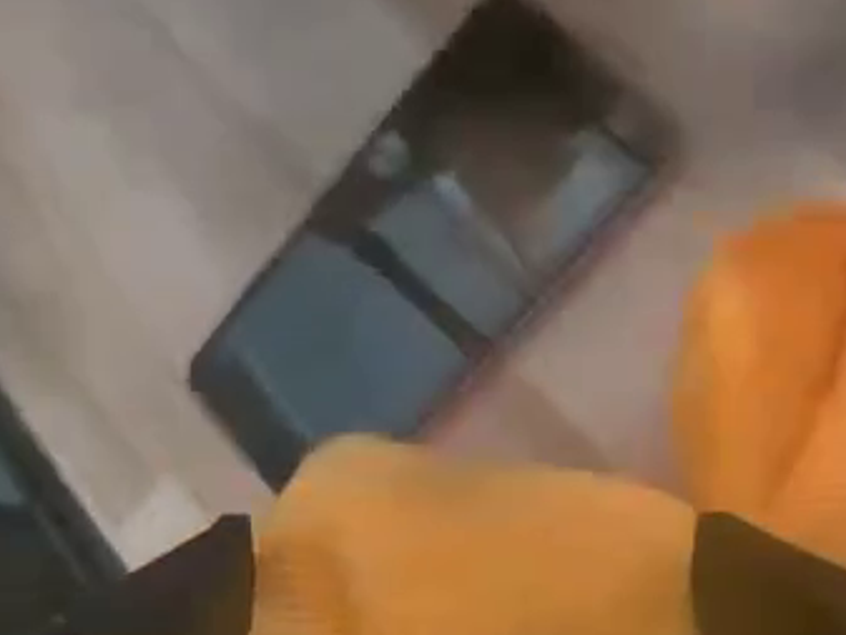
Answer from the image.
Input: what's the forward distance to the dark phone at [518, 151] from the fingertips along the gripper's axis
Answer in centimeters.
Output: 14.3 cm
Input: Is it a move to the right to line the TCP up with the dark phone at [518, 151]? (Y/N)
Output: Y
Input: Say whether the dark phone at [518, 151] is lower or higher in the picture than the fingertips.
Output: higher
